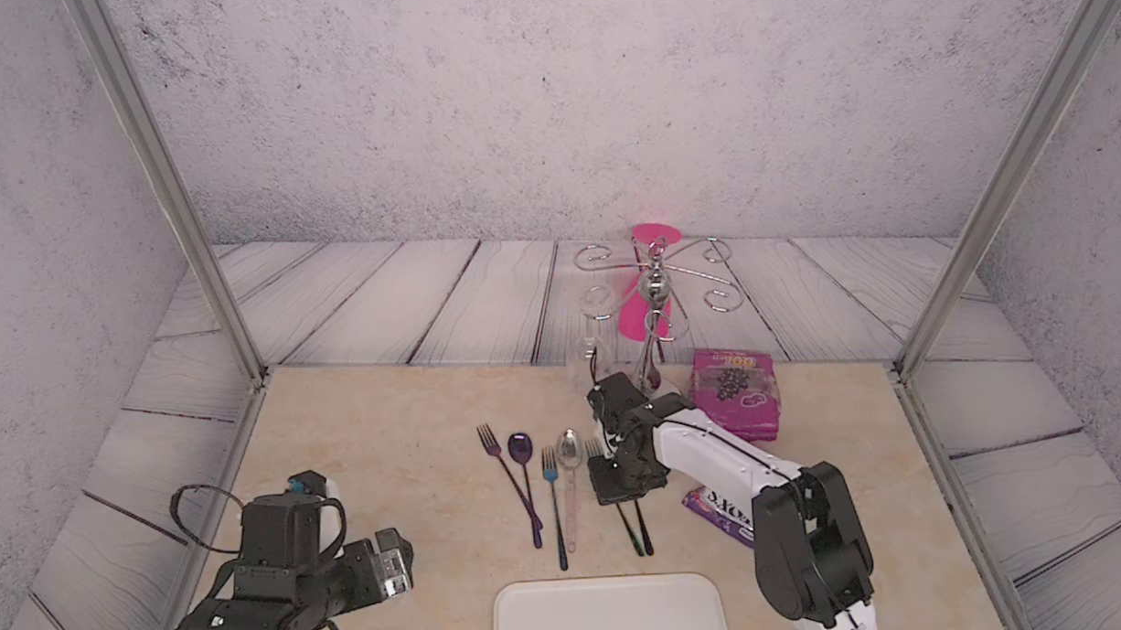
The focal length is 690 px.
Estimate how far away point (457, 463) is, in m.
1.109
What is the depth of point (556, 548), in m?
1.003
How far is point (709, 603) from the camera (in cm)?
94.0
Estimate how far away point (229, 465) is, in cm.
116.5
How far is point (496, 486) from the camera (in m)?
1.073
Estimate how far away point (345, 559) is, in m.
0.686
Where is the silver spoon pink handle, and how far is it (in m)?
(564, 449), 1.094 m
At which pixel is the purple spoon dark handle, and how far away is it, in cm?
(520, 445), 110.9 cm
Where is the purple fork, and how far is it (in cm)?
(486, 436), 112.9 cm
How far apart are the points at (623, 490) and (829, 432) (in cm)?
41.3
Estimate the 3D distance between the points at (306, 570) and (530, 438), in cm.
57.0
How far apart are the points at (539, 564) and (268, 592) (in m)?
0.478
